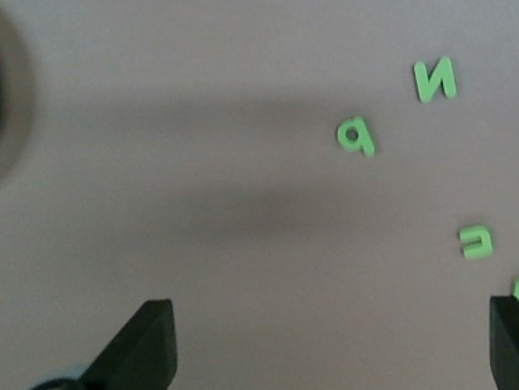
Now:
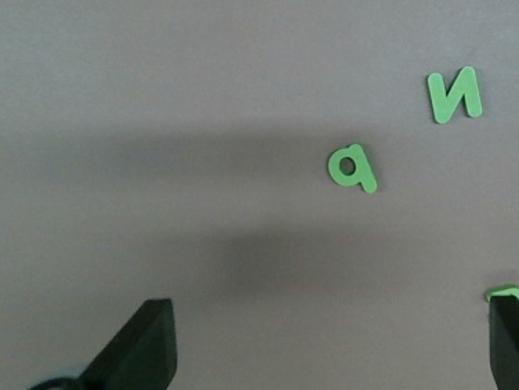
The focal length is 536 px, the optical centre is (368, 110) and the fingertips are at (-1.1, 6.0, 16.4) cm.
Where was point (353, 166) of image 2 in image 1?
[356, 135]
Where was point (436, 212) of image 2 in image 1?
[421, 171]
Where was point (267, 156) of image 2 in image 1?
[288, 127]
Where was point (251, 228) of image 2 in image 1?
[274, 183]
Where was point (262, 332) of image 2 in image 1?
[280, 265]
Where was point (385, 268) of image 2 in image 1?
[381, 215]
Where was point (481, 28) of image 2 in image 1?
[456, 27]
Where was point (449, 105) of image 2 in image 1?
[430, 88]
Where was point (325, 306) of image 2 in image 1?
[332, 244]
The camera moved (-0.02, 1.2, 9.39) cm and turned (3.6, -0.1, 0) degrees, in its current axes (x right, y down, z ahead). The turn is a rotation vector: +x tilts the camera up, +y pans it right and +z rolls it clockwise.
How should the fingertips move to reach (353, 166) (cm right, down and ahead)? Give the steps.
Same point in image 1: (356, 135)
Lens distortion: small
With the camera's turn undone = (356, 135) rotated by (-3.6, 0.1, 0) degrees = (357, 169)
Disparity in x = 357 - 353 = 4 px, too small to triangulate
Depth by eye ~ 33.6 cm
Right of the camera = (x - centre x) * depth / focal length = (353 - 368) * 33.6 / 536 = -0.9 cm
Down from the camera = (y - centre y) * depth / focal length = (166 - 110) * 33.6 / 536 = 3.5 cm
Offset = (right, down, depth) - fingertips = (-0.9, 3.5, 33.6) - (-1.1, 6.0, 16.4) = (0.2, -2.5, 17.2) cm
If I closed now, would that point be between the fingertips? no
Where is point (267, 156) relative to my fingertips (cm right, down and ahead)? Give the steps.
Same point in image 1: (288, 127)
Lens distortion: small
With the camera's turn undone = (288, 127) rotated by (-3.6, 0.1, 0) degrees = (289, 161)
Disparity in x = 289 - 267 = 22 px
Pixels from centre = 289 - 368 = -79 px
Depth = (focal length * move right - pixels from centre * move ahead) / disparity = (536 * (-0.02) - (-79) * 9.39) / 22 = (-10.72 - (-741.81)) / 22 = 731.09 / 22 = 33.2 cm
Right of the camera = (x - centre x) * depth / focal length = (267 - 368) * 33.2 / 536 = -6.3 cm
Down from the camera = (y - centre y) * depth / focal length = (156 - 110) * 33.2 / 536 = 2.8 cm
Offset = (right, down, depth) - fingertips = (-6.3, 2.8, 33.2) - (-1.1, 6.0, 16.4) = (-5.2, -3.2, 16.8) cm
If I closed now, would that point be between the fingertips? no
